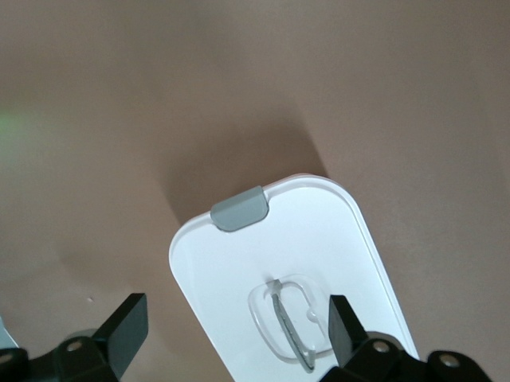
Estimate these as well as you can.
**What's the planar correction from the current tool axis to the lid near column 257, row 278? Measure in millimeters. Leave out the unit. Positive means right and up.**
10, -55

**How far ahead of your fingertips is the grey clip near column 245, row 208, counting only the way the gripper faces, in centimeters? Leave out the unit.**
17.2

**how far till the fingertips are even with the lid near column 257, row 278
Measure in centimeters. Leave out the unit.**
19.5

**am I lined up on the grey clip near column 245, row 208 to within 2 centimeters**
No.

